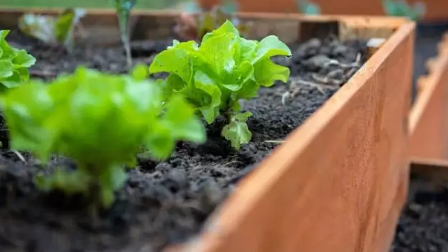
nearer the camera, the surface at (231, 154) or the young sprout at (97, 128) = the young sprout at (97, 128)
depth at the surface at (97, 121) = 0.76 metres
estimated depth of the surface at (85, 157) = 0.78 metres
the surface at (123, 105) distance to camera = 0.76 metres
point-to-point distance the surface at (97, 121)–the surface at (231, 154) = 0.24 metres
the young sprout at (97, 128) distance from the surface at (85, 157) = 0.03 metres
